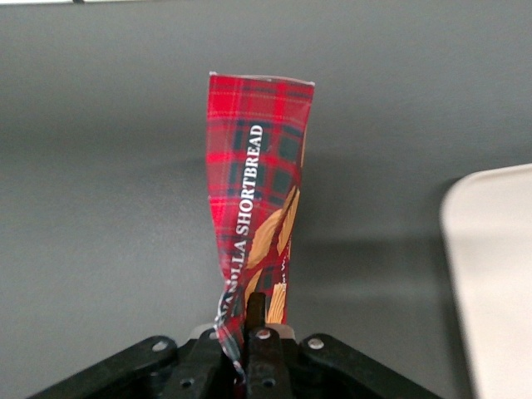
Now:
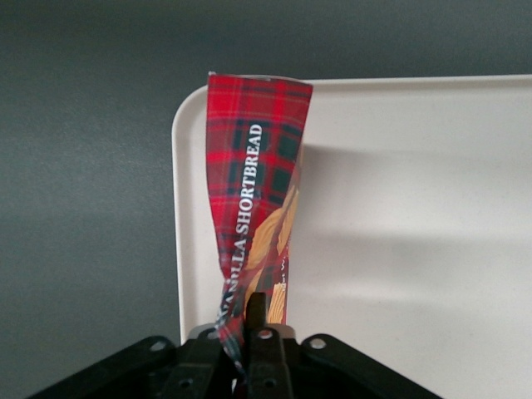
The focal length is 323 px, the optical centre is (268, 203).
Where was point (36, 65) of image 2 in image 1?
[309, 175]
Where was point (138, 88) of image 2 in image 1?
[401, 184]
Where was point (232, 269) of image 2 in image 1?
moved
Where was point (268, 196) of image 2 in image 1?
moved
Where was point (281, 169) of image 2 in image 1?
moved
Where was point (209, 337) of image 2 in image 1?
on the gripper
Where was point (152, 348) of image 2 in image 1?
on the gripper
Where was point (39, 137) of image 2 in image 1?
[320, 239]
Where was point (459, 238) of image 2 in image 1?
out of view
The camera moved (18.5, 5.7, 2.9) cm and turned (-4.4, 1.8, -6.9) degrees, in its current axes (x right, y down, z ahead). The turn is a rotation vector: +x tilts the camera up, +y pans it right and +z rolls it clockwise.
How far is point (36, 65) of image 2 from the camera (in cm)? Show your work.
Match in image 1: (309, 175)
Lens distortion: small
With the camera's turn undone = (309, 175) rotated by (4.4, -1.8, 6.9) degrees = (304, 155)
Disparity in x = 304 − 36 = 268 px
Pixels from centre = 304 − 268 = 36 px
Depth = (focal length × move right − pixels from centre × move ahead) / disparity = (323 × 18.5 − 36 × 2.9) / 268 = (5975.5 − 104.4) / 268 = 5871.1 / 268 = 21.9 cm
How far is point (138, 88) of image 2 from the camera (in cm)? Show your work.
Match in image 1: (401, 184)
Lens distortion: small
With the camera's turn undone = (401, 184) rotated by (4.4, -1.8, 6.9) degrees = (393, 175)
Disparity in x = 393 − 138 = 255 px
Pixels from centre = 393 − 268 = 125 px
Depth = (focal length × move right − pixels from centre × move ahead) / disparity = (323 × 18.5 − 125 × 2.9) / 255 = (5975.5 − 362.5) / 255 = 5613 / 255 = 22.0 cm
